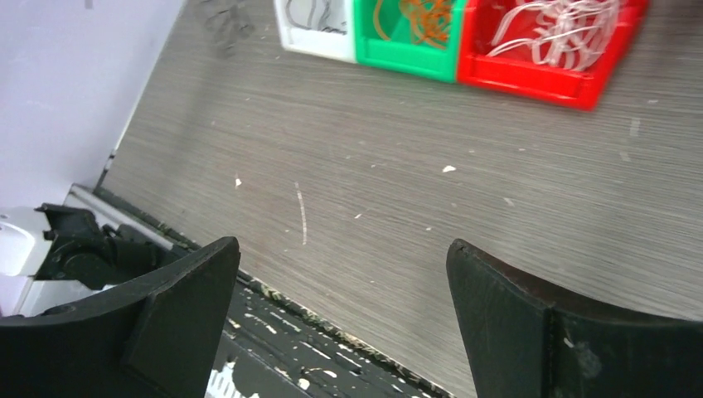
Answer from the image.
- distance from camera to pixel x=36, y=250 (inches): 14.5
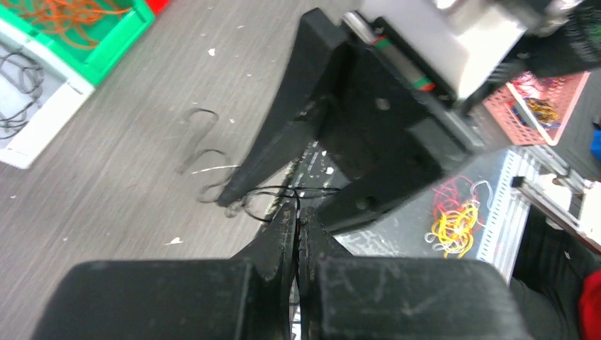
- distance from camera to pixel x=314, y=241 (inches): 3.7
